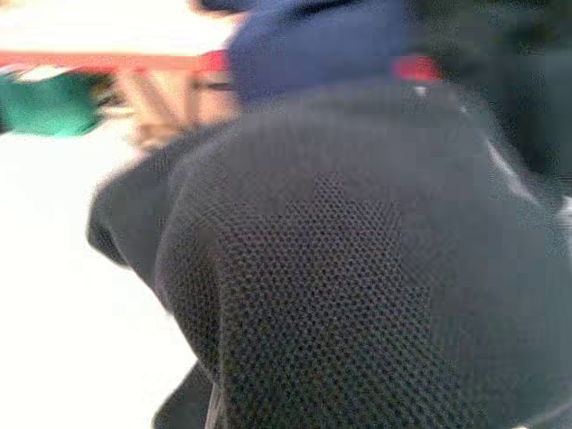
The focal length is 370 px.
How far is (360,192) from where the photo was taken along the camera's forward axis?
65 millimetres

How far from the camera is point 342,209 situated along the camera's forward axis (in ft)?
0.21

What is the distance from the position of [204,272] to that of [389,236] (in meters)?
0.03

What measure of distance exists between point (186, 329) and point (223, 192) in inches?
1.01

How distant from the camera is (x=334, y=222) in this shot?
2.44 inches

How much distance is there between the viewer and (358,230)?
0.06 m

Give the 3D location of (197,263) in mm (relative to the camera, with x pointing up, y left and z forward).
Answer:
(-8, 15, 63)

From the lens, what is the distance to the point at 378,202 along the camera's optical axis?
64 mm

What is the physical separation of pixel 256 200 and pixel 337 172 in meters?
0.02

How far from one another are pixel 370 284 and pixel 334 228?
0.01m

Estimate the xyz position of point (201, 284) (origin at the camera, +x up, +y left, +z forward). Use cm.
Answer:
(-1.2, 1.5, 6.3)

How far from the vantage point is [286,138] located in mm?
68

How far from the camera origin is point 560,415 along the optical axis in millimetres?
64

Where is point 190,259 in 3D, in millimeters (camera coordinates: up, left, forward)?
(-8, 17, 64)

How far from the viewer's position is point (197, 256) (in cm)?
6.3

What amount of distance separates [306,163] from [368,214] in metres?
0.01

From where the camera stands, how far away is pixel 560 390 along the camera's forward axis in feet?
0.21
